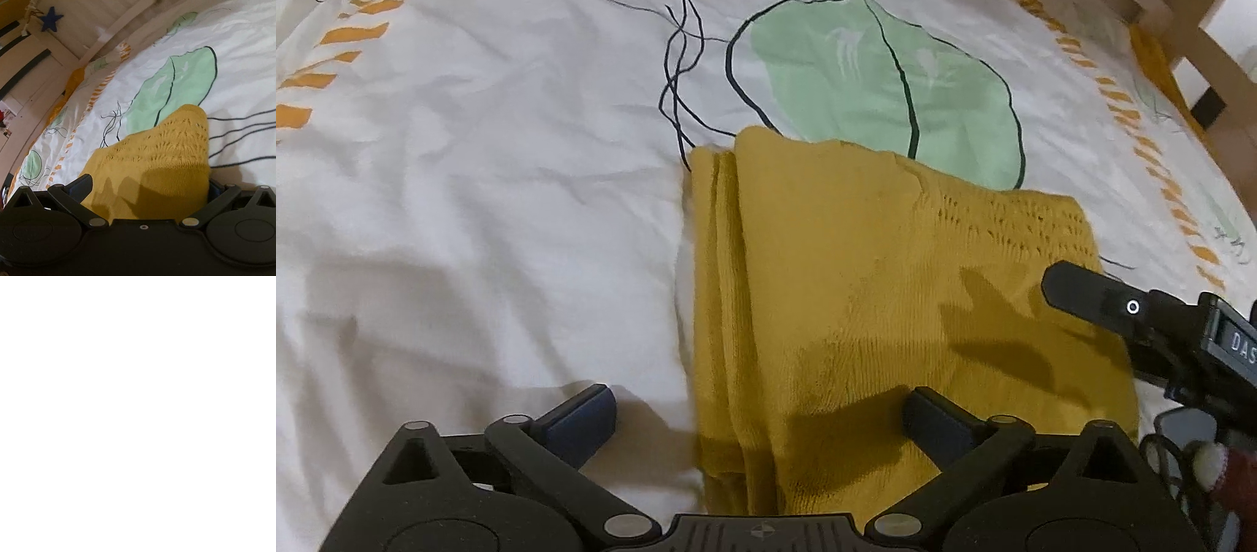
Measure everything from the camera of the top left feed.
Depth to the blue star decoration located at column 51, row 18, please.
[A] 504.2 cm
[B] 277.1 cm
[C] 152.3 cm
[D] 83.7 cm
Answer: D
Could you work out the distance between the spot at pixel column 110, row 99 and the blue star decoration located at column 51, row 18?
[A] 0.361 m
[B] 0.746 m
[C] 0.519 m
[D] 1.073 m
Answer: D
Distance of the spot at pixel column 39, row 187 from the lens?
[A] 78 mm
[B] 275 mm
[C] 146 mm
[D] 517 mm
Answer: D
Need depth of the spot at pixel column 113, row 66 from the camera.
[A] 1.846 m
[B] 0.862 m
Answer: B
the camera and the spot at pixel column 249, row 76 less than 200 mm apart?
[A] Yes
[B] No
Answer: A
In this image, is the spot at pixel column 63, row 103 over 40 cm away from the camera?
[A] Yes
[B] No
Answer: A
